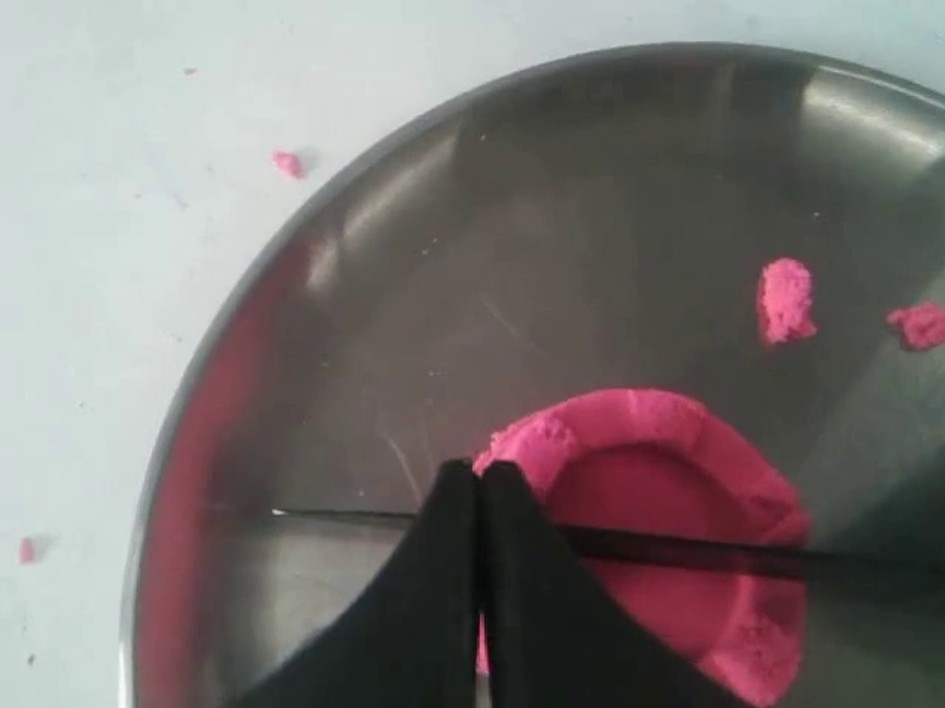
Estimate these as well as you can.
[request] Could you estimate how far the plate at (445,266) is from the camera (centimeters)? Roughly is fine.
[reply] around 19 cm
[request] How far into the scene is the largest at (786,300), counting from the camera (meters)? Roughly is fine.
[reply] around 0.19 m
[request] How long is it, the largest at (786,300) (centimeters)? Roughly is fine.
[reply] around 2 cm
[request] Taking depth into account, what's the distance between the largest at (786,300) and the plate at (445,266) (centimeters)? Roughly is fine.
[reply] around 9 cm
